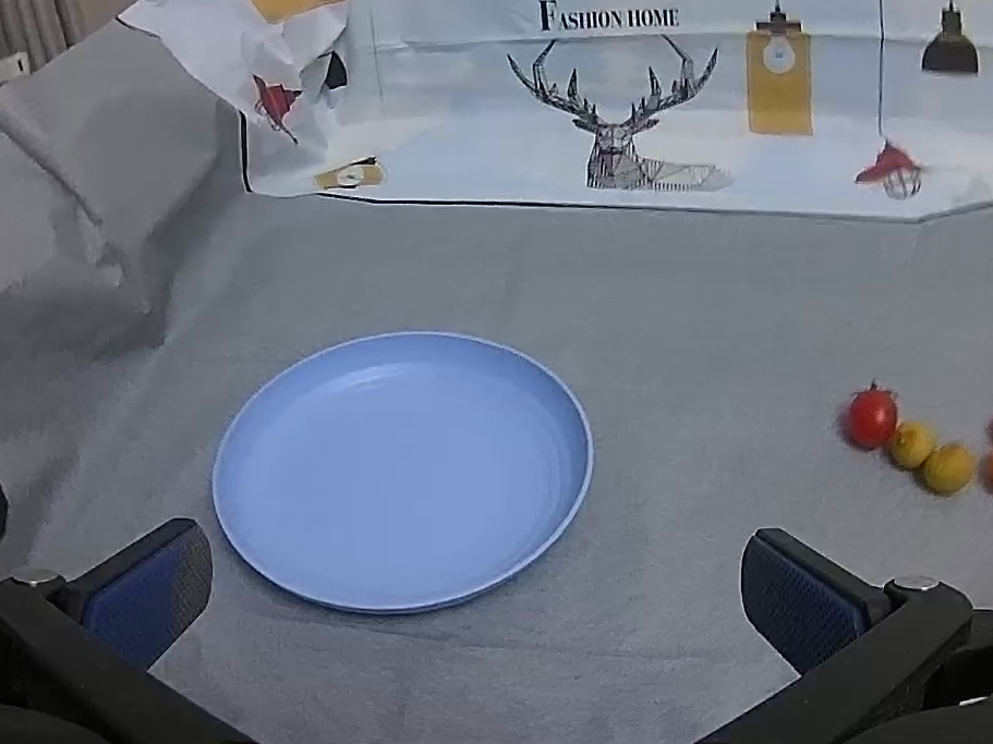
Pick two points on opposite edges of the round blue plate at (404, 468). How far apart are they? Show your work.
Actual span ≈ 19.3 cm
Edge pixels: (212, 505), (592, 441)
Apparent span = √((592 − 212)² + (505 − 441)²) = 385 px
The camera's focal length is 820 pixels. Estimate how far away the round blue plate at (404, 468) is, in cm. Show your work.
Depth = focal length × actual span / apparent span = 820 × 19.3 / 385 = 41.1 cm
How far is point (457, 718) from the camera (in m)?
0.31
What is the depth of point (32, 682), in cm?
7.0
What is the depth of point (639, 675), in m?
0.32
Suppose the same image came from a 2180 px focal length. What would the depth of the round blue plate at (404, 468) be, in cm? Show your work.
Depth = focal length × actual span / apparent span = 2180 × 19.3 / 385 = 109.3 cm
